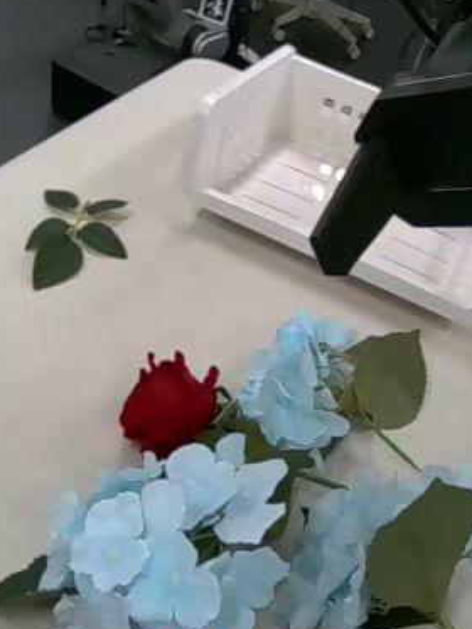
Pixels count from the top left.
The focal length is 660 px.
**Question:** Which of the two, the point at x=201, y=113 or the point at x=467, y=157, is further from the camera?
**Answer:** point at x=201, y=113

**Question:** Which is further into the scene, the point at x=223, y=609 or the point at x=96, y=56?
**Answer:** point at x=96, y=56

**Question:** Guess how far the point at x=233, y=366 is from the lens. [centimeters] Digits only.
**Answer:** 58.7

**Question:** How far is the point at x=96, y=56 located from the point at x=467, y=157? [centimeters] Digits only.
**Answer:** 243.2

**Question:** Which is farther from the spot the photo was taken from, the point at x=461, y=95 or the point at x=462, y=331?
**Answer:** point at x=462, y=331

**Question:** What's the 3D distance the point at x=201, y=113 to the point at x=223, y=609? [centimeters] Digits only.
**Answer:** 52.9

